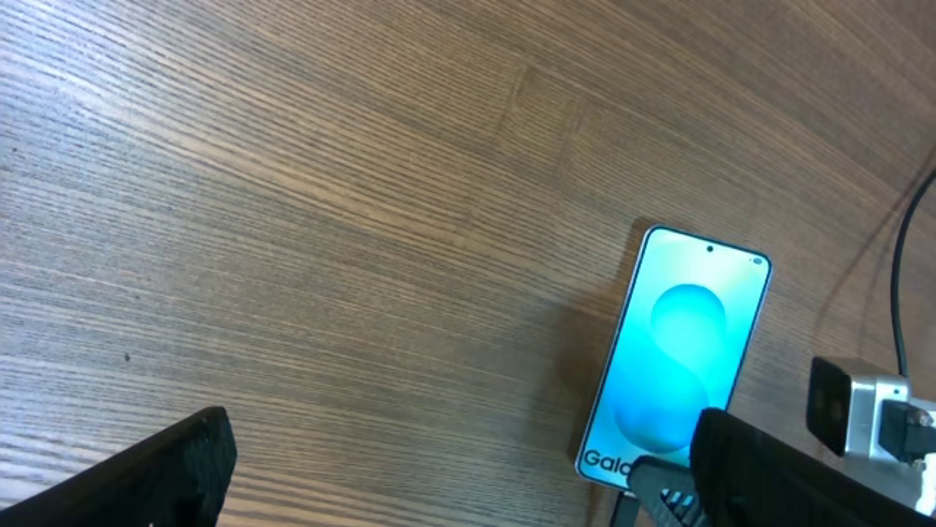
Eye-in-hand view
The phone, relative to the gripper: left side or right side? Format: JSON
Answer: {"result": "right"}
For this image, determine the depth of the phone. Measure in centimetres. Format: JSON
Answer: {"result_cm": 27.1}
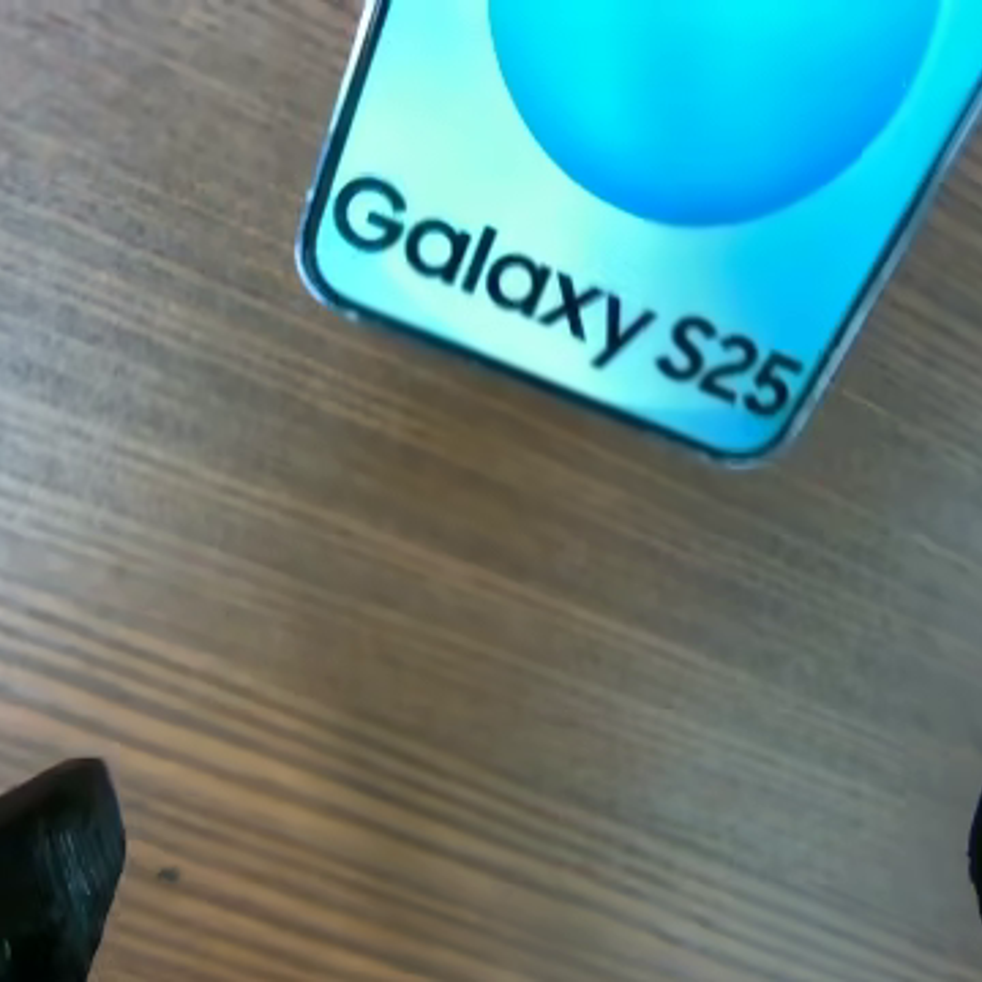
The phone, relative to the gripper: left side or right side? Format: JSON
Answer: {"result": "right"}
For this image, determine the depth of the phone. Measure in centimetres. Format: JSON
Answer: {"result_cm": 10.7}
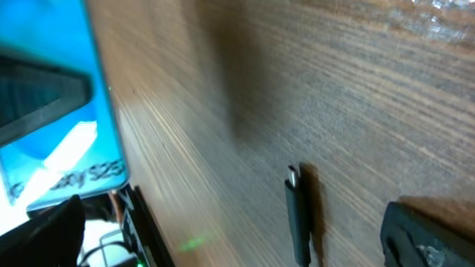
The flat rectangular teal-screened phone at column 16, row 7, relative to the gripper: left side or right side? Format: JSON
Answer: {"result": "left"}
For this image, determine the depth of the flat rectangular teal-screened phone at column 16, row 7. Measure in centimetres. Format: JSON
Answer: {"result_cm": 16.8}
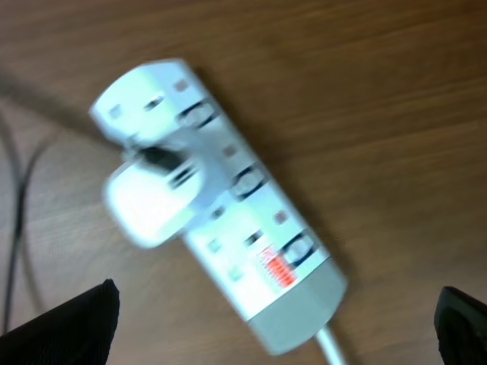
The white adapter at column 148, row 197, relative to the gripper: left side or right side? Format: JSON
Answer: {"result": "left"}
For this image, determine the depth of the white adapter at column 148, row 197. Measure in centimetres. Format: JSON
Answer: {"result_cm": 18.1}
